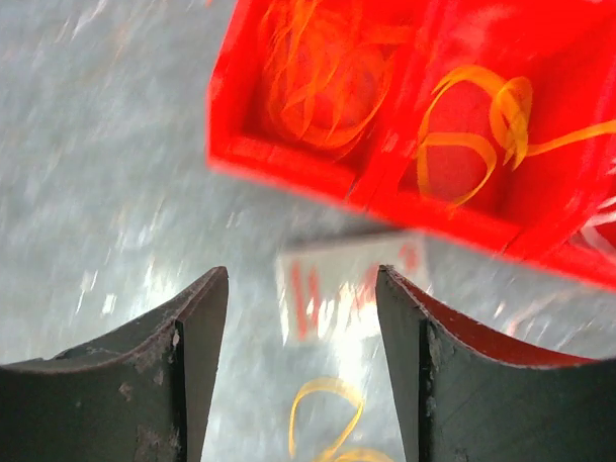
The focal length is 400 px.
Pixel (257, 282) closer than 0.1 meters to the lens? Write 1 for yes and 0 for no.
0

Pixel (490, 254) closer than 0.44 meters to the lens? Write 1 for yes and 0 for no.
1

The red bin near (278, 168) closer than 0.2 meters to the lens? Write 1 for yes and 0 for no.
0

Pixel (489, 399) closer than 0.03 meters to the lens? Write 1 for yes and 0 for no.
0

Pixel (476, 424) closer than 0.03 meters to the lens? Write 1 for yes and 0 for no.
0

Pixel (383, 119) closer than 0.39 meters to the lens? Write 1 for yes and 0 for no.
1

